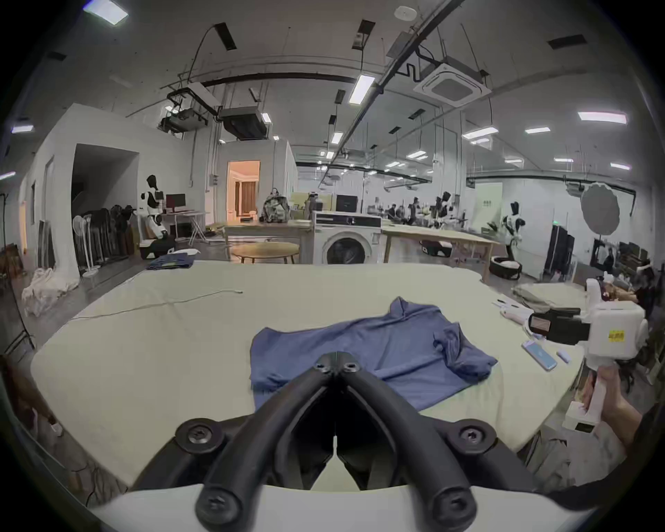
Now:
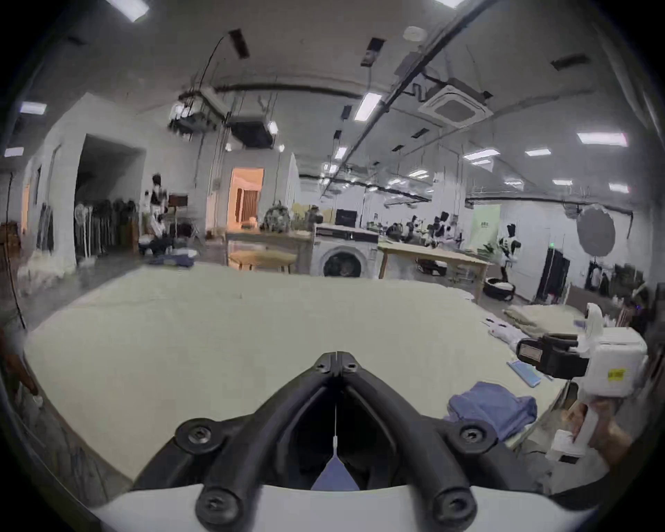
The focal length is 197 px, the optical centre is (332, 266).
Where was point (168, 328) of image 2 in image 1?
[170, 332]
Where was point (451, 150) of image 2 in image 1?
[449, 130]
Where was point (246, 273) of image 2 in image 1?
[248, 267]
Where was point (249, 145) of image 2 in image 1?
[243, 137]
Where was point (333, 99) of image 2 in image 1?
[326, 84]
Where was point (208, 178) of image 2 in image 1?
[204, 174]
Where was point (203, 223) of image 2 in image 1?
[203, 221]
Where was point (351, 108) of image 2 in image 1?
[344, 92]
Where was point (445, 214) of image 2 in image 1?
[446, 194]
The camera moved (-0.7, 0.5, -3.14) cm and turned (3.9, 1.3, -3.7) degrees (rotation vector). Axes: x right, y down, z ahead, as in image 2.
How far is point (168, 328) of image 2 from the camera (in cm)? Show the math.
Same point in image 1: (170, 332)
Lens distortion: too large to triangulate
Depth ≈ 42.6 cm
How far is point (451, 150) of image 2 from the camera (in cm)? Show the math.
Same point in image 1: (449, 130)
Lens distortion: too large to triangulate
Depth ≈ 560.6 cm
